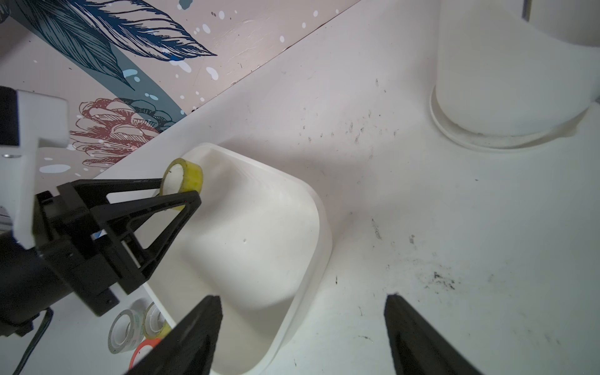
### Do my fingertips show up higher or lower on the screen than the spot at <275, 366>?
Higher.

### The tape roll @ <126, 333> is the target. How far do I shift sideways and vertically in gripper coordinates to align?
23.9 centimetres left, 20.8 centimetres down.

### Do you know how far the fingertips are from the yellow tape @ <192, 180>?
17.1 centimetres.

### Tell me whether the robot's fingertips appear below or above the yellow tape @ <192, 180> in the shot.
Below.

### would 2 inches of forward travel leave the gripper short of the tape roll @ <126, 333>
Yes.

